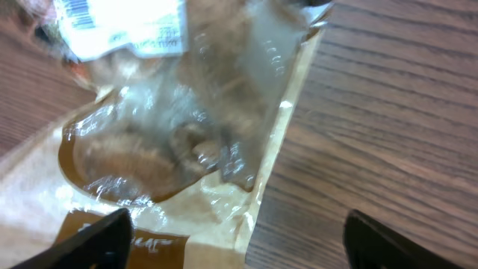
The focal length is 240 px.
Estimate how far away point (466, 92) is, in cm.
13.7
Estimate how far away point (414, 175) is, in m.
0.150
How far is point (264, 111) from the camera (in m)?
0.145
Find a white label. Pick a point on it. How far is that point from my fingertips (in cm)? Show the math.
Where the fingertips would meet: at (236, 222), depth ≈ 9.5 cm
White label: at (105, 25), depth ≈ 13.3 cm
Ahead = object depth - fingertip depth = 13.3 - 9.5 = 3.8 cm
Right of the fingertips ≈ -7.3 cm
Down from the fingertips ≈ -9.5 cm
Total distance = √(ahead² + right² + down²) = √(3.8² + (-7.3)² + (-9.5)²) = 12.6 cm
